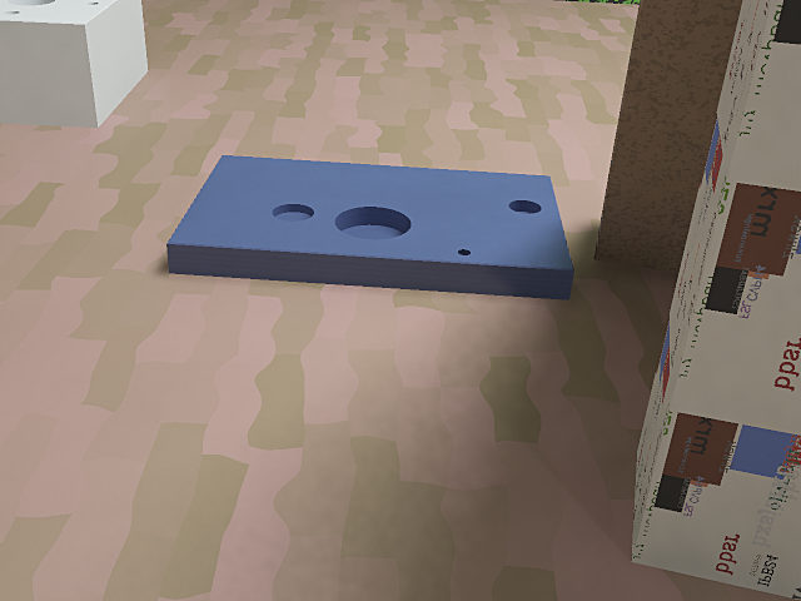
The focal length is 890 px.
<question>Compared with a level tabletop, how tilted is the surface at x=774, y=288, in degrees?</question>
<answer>90°.</answer>
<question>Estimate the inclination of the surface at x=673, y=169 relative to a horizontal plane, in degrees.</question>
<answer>53°.</answer>
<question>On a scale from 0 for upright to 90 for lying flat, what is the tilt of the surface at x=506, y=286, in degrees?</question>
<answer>0°.</answer>
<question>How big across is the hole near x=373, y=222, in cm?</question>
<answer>3 centimetres.</answer>
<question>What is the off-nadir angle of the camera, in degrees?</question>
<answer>60°.</answer>
